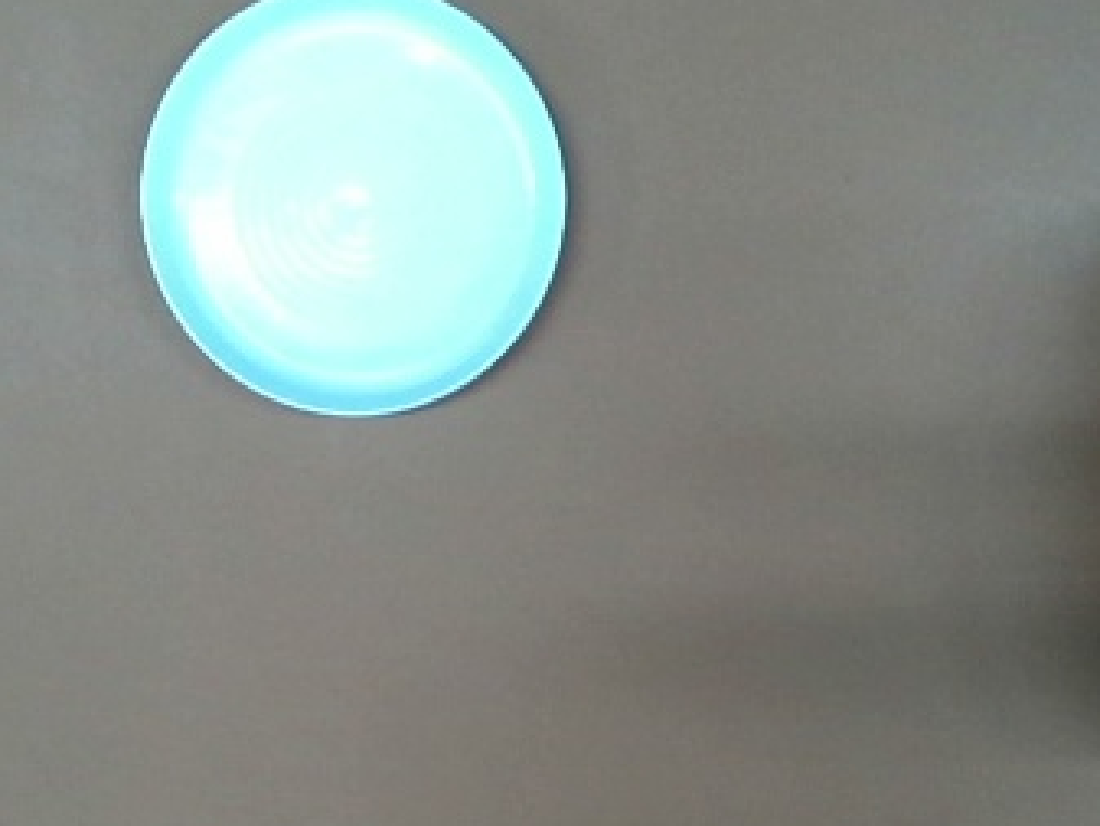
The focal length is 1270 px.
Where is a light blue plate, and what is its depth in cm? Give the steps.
Pixel: (357, 158)
Edges: (141, 197), (566, 197)
Span in the image = 566 - 141 = 425 px
Actual span: about 18.6 cm
Depth = focal length * actual span / span in the image = 1270 * 18.6 / 425 = 55.6 cm
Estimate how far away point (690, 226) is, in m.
0.57
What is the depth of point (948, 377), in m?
0.57
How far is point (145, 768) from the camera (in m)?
0.61
